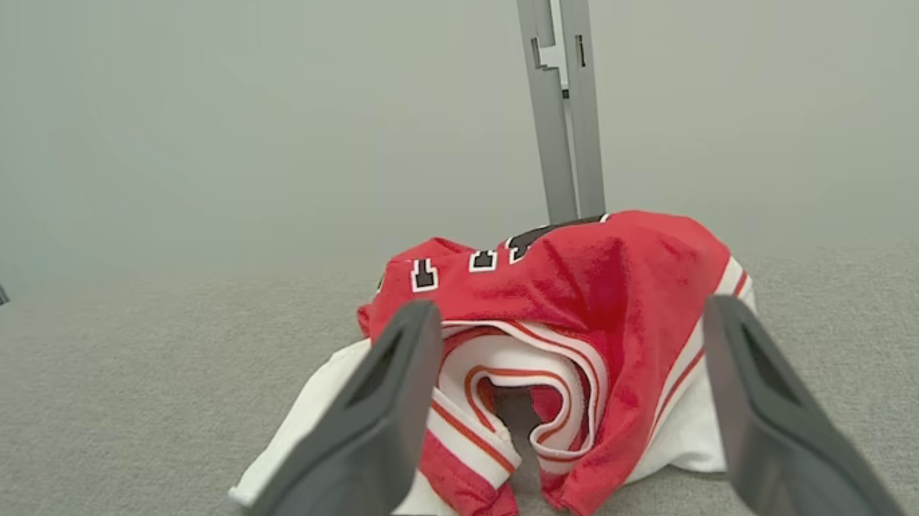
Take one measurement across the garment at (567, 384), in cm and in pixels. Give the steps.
Real size ≈ 12.5 cm
Endpoints: (545, 228), (586, 515)
Size in the image = sqrt((586 - 545)^2 + (515 - 228)^2) = 290 px
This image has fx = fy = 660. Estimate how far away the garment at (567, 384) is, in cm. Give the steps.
Depth = focal length * real size / size in the image = 660 * 12.5 / 290 = 28.4 cm
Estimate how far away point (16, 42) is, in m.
0.905
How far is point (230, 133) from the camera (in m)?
0.911
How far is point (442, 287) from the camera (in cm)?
32.1
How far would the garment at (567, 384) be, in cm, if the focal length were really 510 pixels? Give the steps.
Depth = focal length * real size / size in the image = 510 * 12.5 / 290 = 22.0 cm
